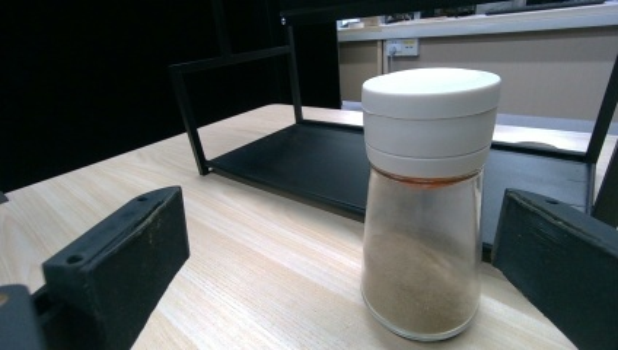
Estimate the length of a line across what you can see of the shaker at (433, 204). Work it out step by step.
Real size ≈ 5.1 cm
Opposite edges: (366, 204), (480, 204)
Size in the image = 480 − 366 = 114 px
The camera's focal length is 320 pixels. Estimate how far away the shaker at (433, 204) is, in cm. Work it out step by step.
Distance = focal length × real size ÷ size in the image = 320 × 5.1 ÷ 114 = 14.3 cm
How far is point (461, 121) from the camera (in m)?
0.12
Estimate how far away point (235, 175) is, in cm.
36.1
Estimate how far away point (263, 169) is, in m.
0.36
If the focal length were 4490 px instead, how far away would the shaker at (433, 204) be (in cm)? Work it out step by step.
Distance = focal length × real size ÷ size in the image = 4490 × 5.1 ÷ 114 = 200.9 cm
